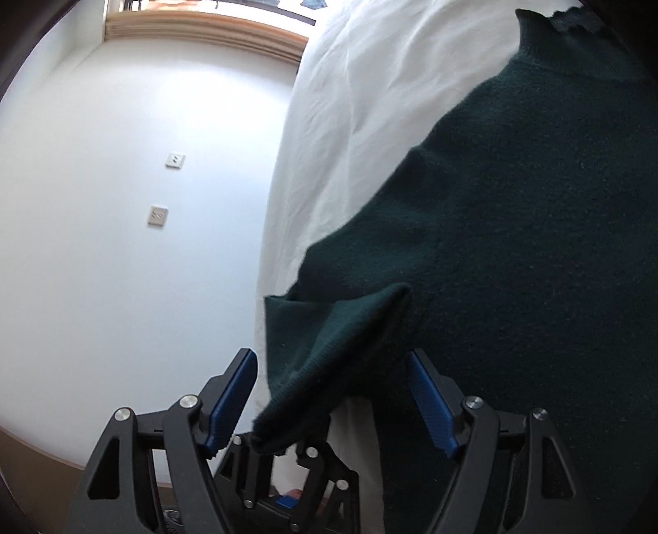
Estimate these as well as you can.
**Question:** At which pixel can you see the dark green sweater, and how far away, in centimetres?
**Answer:** (535,246), 7.7 cm

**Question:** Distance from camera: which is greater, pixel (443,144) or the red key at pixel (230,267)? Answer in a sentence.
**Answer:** I can't spot any red key.

